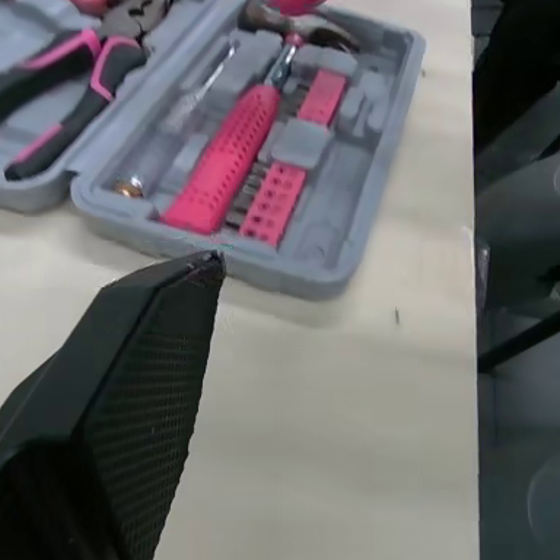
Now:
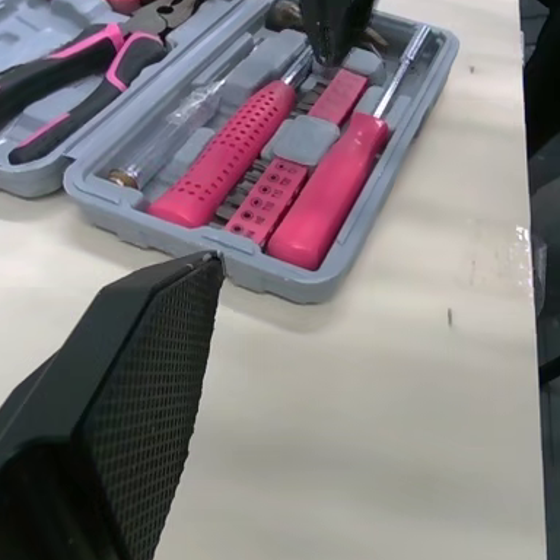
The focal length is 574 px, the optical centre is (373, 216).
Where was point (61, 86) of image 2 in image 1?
[38, 94]
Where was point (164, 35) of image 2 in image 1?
[140, 39]
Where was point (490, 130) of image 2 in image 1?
[448, 137]
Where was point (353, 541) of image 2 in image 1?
[328, 517]
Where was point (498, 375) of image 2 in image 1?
[454, 367]
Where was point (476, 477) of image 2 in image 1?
[435, 458]
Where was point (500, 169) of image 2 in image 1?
[457, 175]
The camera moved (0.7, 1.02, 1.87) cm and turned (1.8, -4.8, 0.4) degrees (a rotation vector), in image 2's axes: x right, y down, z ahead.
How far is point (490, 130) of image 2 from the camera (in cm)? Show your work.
In image 1: (448, 137)
Lens distortion: small
With the camera's turn undone = (448, 137) rotated by (-1.8, 4.8, -0.4) degrees = (497, 154)
Disparity in y = 154 - 130 = 24 px
Pixels from centre = 154 - 216 = -62 px
Depth = (focal length * move down - pixels from centre * move ahead) / disparity = (574 * 1.02 - (-62) * 1.87) / 24 = (585.48 - (-115.94)) / 24 = 701.42 / 24 = 29.2 cm
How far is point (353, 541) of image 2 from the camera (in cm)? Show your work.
In image 1: (328, 517)
Lens distortion: small
With the camera's turn undone = (328, 517) rotated by (-1.8, 4.8, -0.4) degrees = (378, 540)
Disparity in x = 378 - 353 = 25 px
Pixels from centre = 378 - 373 = 5 px
Depth = (focal length * move right - pixels from centre * move ahead) / disparity = (574 * 0.7 - 5 * 1.87) / 25 = (401.8 - 9.35) / 25 = 392.45 / 25 = 15.7 cm
